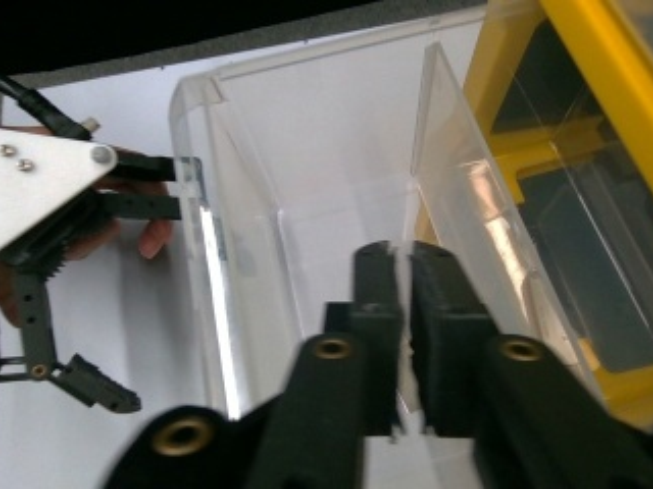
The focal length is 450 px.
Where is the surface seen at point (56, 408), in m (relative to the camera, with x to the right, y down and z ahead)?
(-0.168, 0.102, 0.286)

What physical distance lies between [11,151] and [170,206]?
81 mm

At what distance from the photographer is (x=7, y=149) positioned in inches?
6.32

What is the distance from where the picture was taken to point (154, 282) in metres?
0.315

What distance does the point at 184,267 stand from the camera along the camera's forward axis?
12.50 inches

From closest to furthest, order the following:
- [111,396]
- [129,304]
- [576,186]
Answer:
[576,186]
[111,396]
[129,304]

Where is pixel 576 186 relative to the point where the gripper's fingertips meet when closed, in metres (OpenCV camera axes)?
(0.095, -0.033, 0.079)

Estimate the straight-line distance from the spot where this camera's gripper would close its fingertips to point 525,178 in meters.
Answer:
0.118

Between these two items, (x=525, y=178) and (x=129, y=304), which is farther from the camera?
(x=129, y=304)

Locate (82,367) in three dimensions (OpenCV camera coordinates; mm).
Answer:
(-116, 59, 219)

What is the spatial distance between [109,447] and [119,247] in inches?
5.18

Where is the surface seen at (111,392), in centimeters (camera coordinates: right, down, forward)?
(-10.3, 7.1, 22.1)

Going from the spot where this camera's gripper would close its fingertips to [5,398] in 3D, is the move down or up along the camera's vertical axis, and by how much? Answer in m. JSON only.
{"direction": "down", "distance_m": 0.090}

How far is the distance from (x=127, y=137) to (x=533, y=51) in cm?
31.9

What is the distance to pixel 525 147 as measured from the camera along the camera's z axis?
0.650ft

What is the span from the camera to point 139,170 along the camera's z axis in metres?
0.228

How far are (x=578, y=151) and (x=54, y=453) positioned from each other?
0.334 metres

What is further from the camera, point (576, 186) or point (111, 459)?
point (111, 459)

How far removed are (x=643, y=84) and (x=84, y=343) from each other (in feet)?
1.070

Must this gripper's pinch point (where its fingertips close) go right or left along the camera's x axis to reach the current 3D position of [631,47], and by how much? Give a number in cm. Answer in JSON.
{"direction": "right", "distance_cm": 5.5}

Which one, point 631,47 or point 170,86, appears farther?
point 170,86

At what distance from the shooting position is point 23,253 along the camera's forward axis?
203 millimetres

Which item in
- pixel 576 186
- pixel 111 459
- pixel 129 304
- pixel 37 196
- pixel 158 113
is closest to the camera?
pixel 37 196

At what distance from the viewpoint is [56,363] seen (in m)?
0.219

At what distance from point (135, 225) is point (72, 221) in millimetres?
120

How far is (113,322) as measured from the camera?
1.004 ft

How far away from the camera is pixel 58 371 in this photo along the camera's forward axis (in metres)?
0.218
